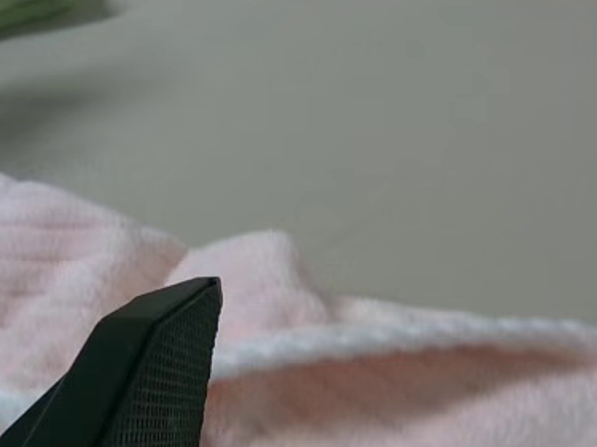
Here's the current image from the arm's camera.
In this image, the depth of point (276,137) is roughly 30.0 centimeters.
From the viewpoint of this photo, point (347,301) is 19.5 centimeters away.
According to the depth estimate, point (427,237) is 23.3 centimeters from the camera.
